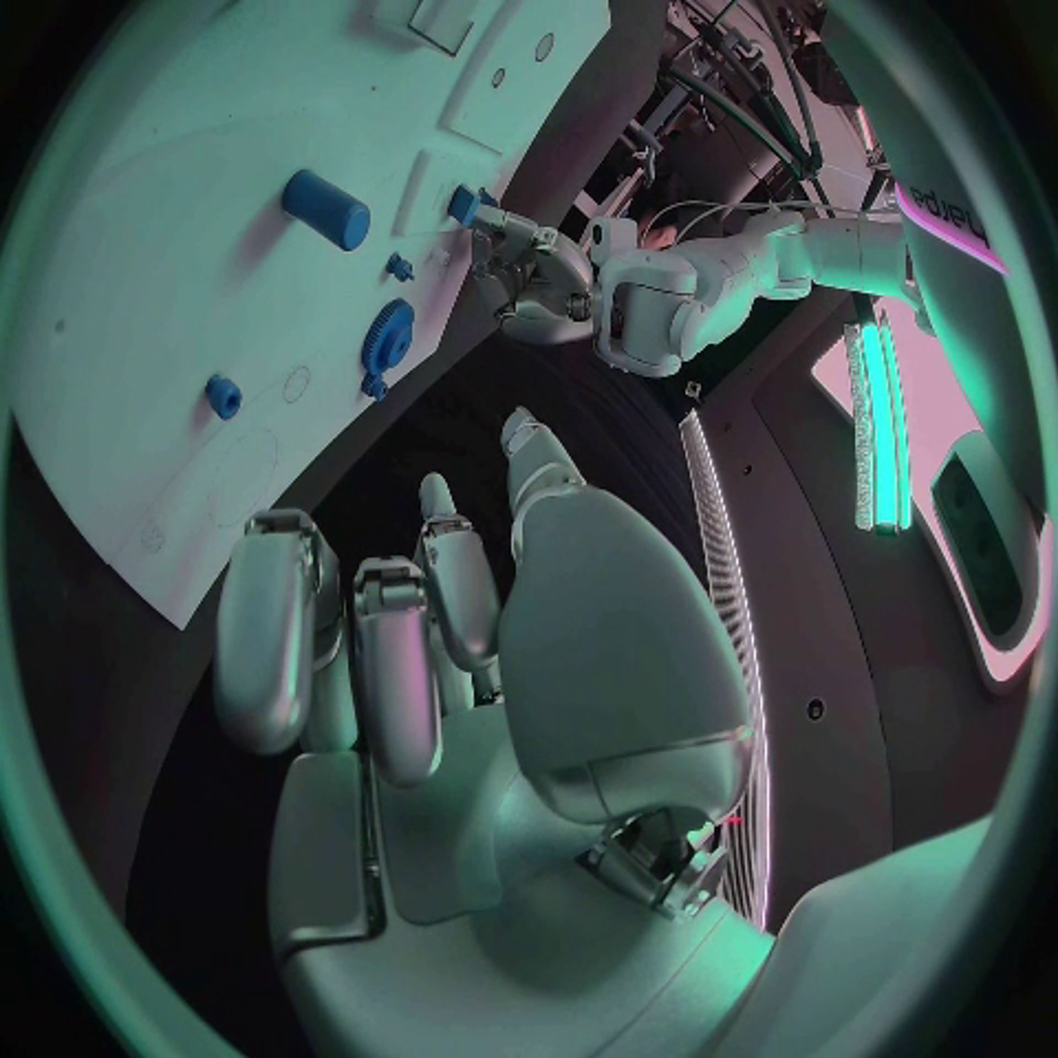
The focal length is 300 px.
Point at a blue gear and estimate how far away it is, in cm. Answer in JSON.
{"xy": [386, 340], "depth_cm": 21.8}
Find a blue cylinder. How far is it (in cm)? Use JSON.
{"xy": [340, 230], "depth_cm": 6.9}
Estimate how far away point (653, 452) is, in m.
1.98
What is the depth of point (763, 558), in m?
1.35
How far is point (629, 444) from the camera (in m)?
1.81
